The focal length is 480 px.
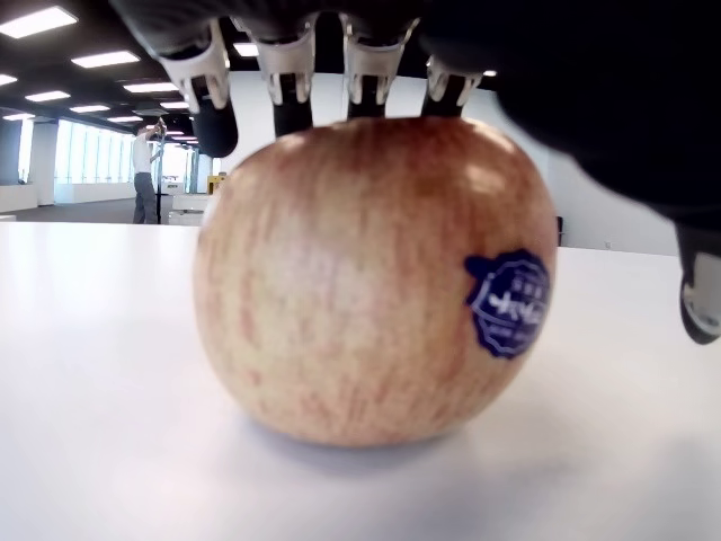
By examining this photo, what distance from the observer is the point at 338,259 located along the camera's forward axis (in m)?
0.082

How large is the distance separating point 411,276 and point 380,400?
0.082 feet

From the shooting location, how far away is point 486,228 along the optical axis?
0.280ft

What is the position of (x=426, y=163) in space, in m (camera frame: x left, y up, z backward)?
(-0.013, 0.020, -0.085)

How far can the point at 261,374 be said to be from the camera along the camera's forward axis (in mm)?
91

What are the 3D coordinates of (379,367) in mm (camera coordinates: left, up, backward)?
(-4, -17, -85)

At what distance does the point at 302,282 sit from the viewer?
0.274 feet

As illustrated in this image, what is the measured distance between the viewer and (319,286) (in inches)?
3.27

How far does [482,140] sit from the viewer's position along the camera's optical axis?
0.093 meters

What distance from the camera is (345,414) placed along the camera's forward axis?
90mm

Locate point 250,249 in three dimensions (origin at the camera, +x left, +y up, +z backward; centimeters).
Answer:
(2.0, 0.4, -8.8)

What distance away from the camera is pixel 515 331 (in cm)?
9.1

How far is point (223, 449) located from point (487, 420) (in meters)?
0.071

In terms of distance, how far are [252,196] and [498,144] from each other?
52 mm

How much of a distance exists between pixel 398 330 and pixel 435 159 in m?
0.032

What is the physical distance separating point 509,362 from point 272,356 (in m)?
0.049

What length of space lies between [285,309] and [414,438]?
0.132 ft

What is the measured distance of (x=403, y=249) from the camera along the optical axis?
3.22 inches
